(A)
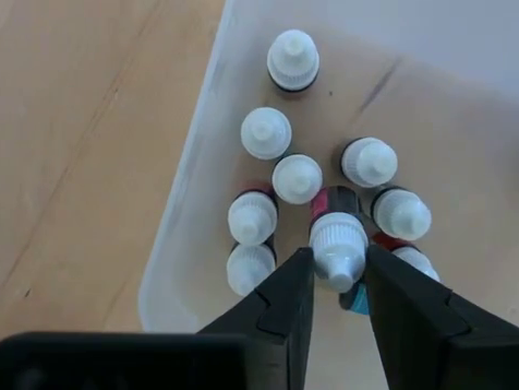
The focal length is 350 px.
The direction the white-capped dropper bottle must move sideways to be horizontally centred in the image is left.
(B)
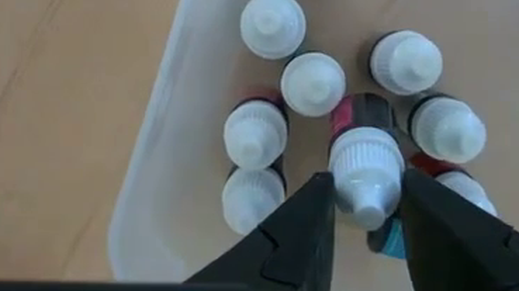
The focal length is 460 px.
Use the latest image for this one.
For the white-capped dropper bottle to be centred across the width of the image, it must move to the left.
